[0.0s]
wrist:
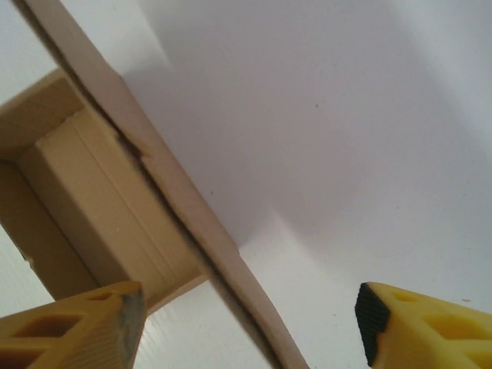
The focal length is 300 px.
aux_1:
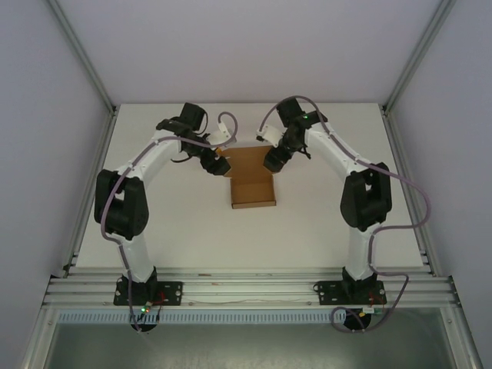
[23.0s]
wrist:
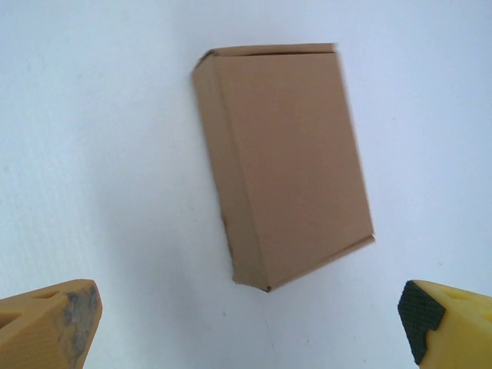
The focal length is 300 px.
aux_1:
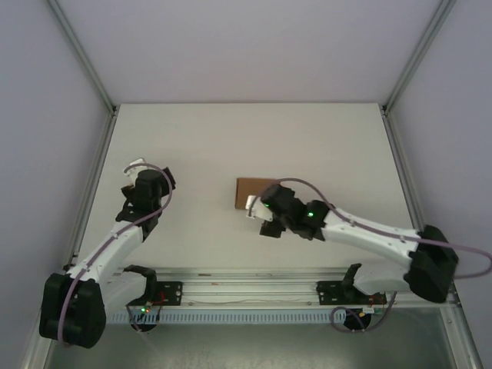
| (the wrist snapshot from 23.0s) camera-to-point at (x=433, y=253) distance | 34 centimetres. |
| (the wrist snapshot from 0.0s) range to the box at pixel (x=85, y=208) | 22 centimetres. |
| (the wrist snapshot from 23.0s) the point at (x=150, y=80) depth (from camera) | 20 centimetres. |
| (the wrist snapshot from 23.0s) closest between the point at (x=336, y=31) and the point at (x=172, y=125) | The point at (x=172, y=125). |
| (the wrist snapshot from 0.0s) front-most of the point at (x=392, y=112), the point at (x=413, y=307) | The point at (x=413, y=307). |
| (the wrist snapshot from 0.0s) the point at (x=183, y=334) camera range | 22 centimetres. |
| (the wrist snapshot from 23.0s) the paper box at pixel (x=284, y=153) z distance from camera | 19 centimetres. |
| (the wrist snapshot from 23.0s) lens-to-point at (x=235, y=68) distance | 18 centimetres. |
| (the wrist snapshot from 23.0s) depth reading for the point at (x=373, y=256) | 29 centimetres. |
